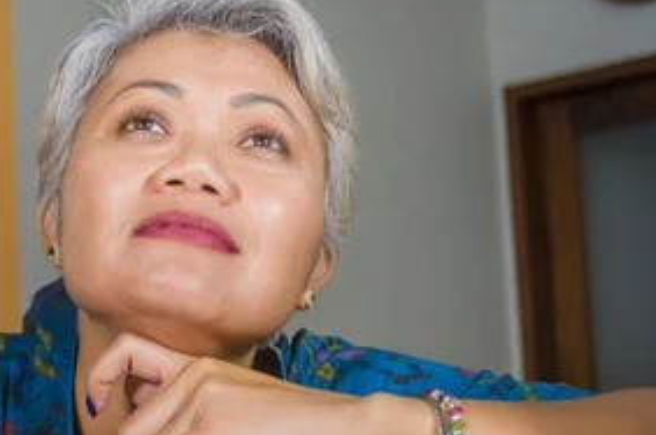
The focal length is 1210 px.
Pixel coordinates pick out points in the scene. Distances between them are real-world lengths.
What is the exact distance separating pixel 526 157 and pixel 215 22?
117 inches

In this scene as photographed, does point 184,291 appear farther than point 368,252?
No

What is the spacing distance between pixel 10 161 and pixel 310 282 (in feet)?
1.99

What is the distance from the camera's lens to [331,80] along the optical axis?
1280 mm

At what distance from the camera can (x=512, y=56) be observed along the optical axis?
4.15 metres

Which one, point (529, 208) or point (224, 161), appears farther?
point (529, 208)

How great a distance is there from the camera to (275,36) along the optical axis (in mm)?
1242

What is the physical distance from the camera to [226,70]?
1179 mm

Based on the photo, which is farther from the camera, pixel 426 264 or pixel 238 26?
pixel 426 264

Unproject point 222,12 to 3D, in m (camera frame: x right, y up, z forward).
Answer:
(-0.11, 0.21, 1.23)

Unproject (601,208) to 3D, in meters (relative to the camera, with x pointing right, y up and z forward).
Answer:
(0.88, 0.03, 4.06)

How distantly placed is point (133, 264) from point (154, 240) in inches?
1.1

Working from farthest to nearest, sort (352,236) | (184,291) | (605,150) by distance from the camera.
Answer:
(605,150)
(352,236)
(184,291)

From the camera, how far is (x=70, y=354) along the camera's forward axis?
3.87 feet

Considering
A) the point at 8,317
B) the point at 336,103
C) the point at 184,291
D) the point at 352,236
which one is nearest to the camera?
the point at 184,291

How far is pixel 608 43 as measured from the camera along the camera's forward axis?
12.9 ft

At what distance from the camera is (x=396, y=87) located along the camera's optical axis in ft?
12.2

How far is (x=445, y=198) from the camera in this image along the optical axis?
3.89 metres

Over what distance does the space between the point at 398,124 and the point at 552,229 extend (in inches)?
29.6

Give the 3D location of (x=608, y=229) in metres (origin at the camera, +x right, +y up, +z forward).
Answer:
(0.90, -0.04, 4.04)

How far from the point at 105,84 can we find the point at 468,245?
283 centimetres

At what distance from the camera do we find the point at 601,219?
4.05 m

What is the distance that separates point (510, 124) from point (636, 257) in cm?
59
